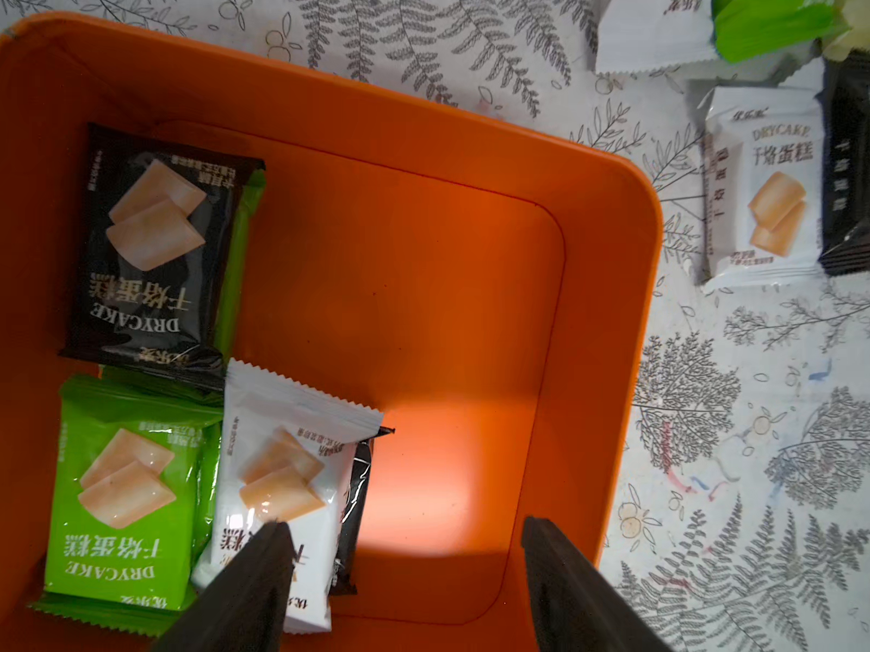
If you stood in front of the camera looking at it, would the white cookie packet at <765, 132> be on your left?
yes
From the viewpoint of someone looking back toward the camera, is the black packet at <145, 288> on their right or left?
right
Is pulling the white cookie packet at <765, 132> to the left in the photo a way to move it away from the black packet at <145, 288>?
no
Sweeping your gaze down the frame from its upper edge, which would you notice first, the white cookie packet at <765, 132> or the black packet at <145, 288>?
the white cookie packet
